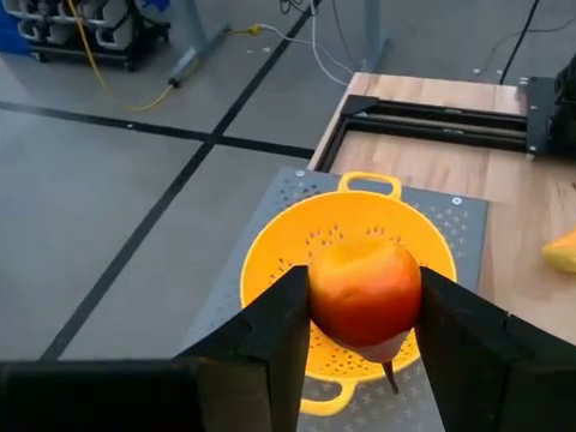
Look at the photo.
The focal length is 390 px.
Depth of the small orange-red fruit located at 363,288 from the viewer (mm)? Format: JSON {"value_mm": 85}
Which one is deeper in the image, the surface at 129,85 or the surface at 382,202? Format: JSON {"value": "surface at 129,85"}
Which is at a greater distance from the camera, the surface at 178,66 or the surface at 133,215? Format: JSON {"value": "surface at 178,66"}
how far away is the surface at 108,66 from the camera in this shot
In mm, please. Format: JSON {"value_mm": 2812}
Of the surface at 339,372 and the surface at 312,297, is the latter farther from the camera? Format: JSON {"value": false}
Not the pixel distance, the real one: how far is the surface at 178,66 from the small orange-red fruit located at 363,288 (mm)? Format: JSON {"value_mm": 2769}
